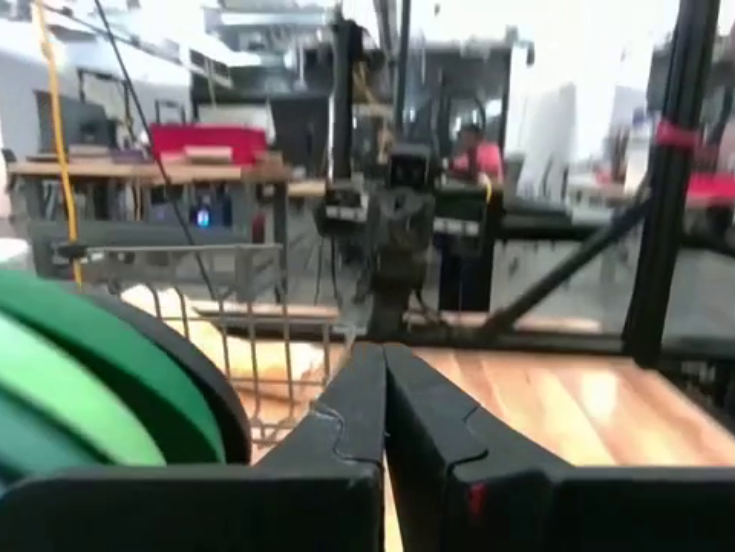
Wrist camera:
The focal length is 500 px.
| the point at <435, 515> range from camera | 73 millimetres |
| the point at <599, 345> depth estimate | 753 millimetres |
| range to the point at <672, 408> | 586 millimetres |
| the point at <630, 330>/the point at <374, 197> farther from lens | the point at <630, 330> |
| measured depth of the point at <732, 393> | 720 millimetres |
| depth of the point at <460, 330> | 780 millimetres |
